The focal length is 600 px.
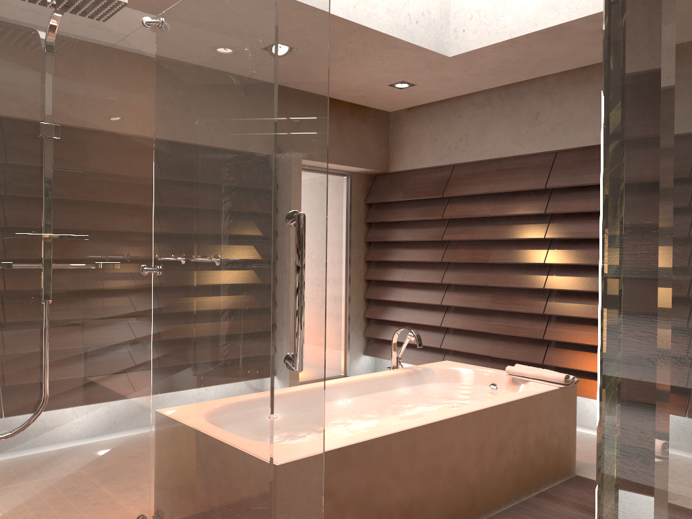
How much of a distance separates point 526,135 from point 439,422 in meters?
2.94

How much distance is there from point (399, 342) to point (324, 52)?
14.5 feet

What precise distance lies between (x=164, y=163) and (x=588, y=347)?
3.72m

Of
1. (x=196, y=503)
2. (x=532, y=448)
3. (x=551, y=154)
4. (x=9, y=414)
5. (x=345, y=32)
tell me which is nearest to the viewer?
(x=9, y=414)

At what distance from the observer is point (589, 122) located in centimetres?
433

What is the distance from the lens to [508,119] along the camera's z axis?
4.83m

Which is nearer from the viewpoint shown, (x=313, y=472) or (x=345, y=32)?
(x=313, y=472)

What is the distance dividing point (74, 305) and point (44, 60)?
0.57 meters

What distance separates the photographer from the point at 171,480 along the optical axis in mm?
1472

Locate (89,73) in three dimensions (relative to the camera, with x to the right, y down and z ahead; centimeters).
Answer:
(-60, -44, 141)

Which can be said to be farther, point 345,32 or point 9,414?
point 345,32

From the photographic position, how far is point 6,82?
4.46ft

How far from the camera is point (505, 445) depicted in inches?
111

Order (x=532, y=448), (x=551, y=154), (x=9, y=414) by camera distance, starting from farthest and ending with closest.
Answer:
(x=551, y=154) > (x=532, y=448) > (x=9, y=414)

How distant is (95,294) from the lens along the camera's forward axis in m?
1.42

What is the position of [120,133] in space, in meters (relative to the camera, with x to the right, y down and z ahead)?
(-0.54, -0.30, 1.43)

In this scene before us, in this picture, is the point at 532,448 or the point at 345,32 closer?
the point at 532,448

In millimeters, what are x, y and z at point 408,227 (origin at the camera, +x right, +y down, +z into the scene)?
(586, -301, 5618)

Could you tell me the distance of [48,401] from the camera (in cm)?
139

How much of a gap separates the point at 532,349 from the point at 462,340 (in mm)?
659

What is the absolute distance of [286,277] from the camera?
1.55 m

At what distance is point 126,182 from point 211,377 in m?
0.52

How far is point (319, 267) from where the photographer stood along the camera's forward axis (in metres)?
1.57
